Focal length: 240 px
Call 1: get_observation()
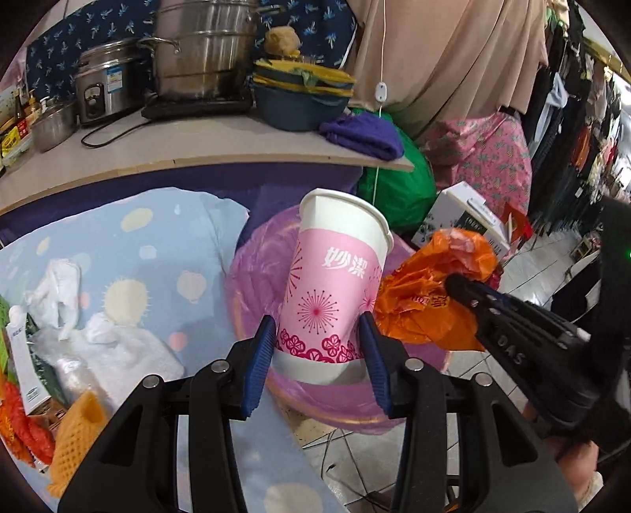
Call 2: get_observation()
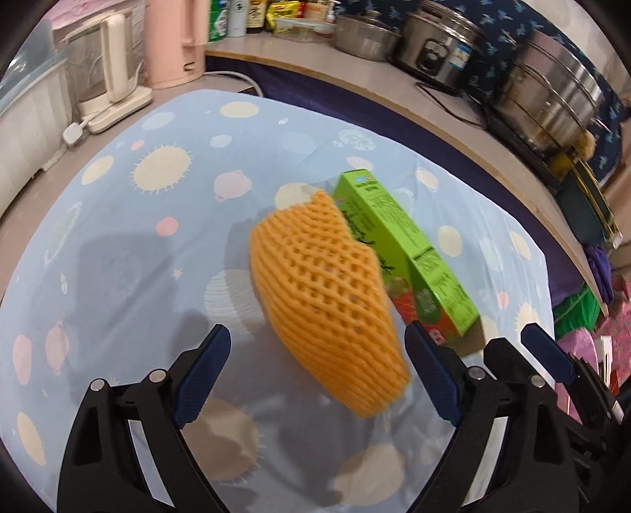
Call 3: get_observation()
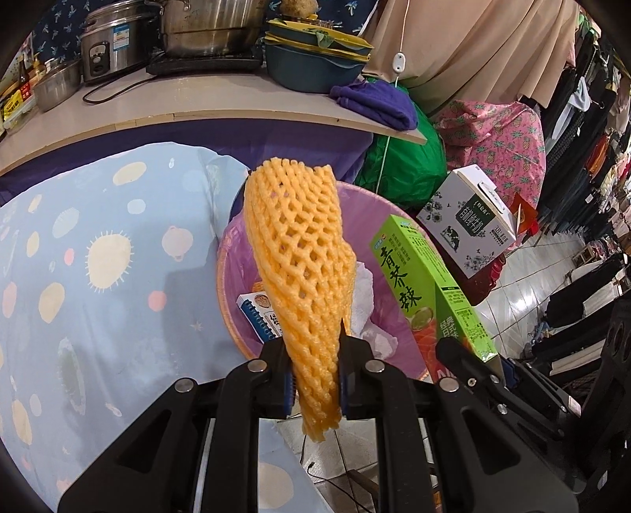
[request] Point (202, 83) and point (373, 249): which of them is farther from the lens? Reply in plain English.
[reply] Point (202, 83) lies farther out.
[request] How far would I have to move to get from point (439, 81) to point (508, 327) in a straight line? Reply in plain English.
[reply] They're about 157.2 centimeters apart.
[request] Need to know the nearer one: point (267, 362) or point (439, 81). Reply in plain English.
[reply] Point (267, 362) is in front.
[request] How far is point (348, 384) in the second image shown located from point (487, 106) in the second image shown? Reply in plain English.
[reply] About 76.0 centimeters, straight-line.
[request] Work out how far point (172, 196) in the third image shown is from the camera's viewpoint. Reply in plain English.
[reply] 24.5 centimeters, roughly.
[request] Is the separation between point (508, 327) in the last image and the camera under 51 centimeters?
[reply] No
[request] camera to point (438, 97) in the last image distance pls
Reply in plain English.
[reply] Depth: 75.6 centimeters.
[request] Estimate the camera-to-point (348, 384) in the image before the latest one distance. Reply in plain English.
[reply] It's roughly 10.0 centimeters from the lens.
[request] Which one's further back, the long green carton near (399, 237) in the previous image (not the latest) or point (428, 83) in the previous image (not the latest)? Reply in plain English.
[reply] point (428, 83) in the previous image (not the latest)
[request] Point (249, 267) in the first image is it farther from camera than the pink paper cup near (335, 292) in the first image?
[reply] Yes
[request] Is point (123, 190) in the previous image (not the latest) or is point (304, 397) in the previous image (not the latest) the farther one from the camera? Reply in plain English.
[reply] Probably point (123, 190) in the previous image (not the latest).
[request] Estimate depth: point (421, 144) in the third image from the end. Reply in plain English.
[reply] About 87.3 centimeters.
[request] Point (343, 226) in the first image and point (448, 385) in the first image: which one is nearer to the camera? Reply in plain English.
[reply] Point (448, 385) in the first image, it seems.
